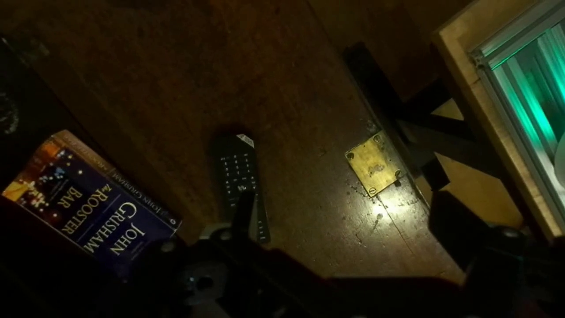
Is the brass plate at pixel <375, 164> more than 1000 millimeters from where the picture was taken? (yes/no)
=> No
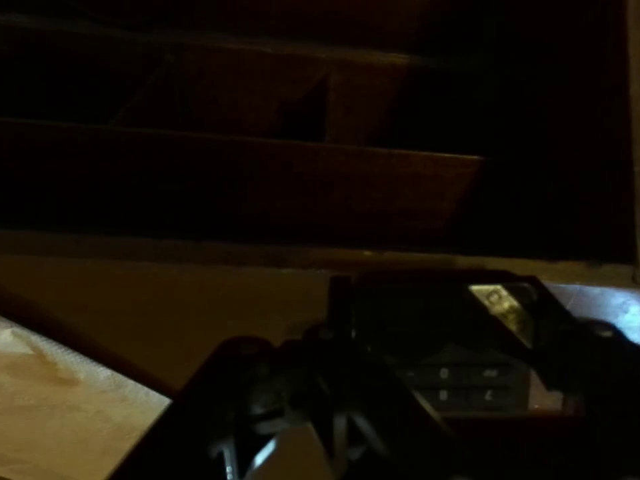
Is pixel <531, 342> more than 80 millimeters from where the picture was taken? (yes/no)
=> Yes
